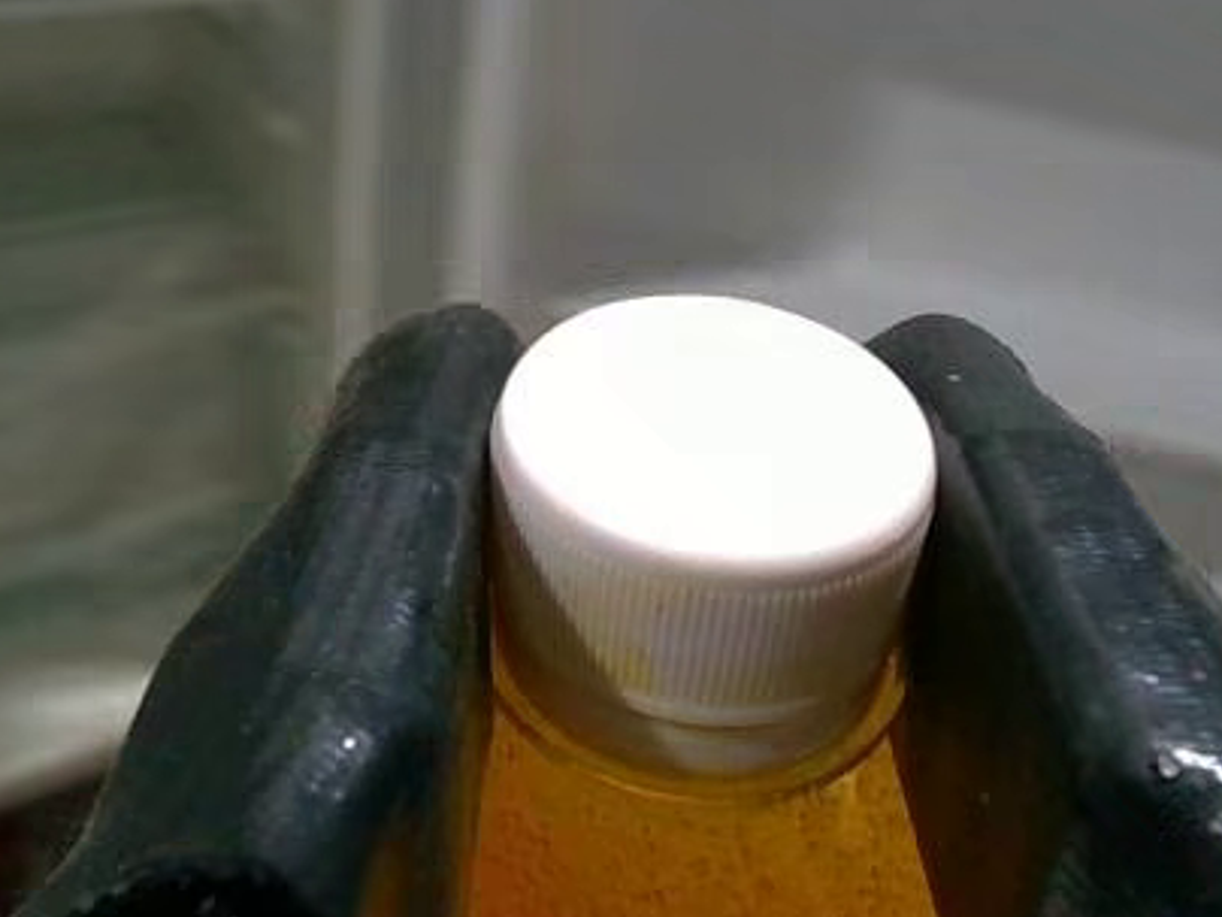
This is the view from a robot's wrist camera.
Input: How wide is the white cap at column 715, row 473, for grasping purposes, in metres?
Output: 0.026 metres
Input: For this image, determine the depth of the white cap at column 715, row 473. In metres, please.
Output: 0.073 metres
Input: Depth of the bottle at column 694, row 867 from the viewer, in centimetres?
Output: 8.0 centimetres
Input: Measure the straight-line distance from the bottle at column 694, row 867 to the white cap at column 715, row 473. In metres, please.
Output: 0.028 metres
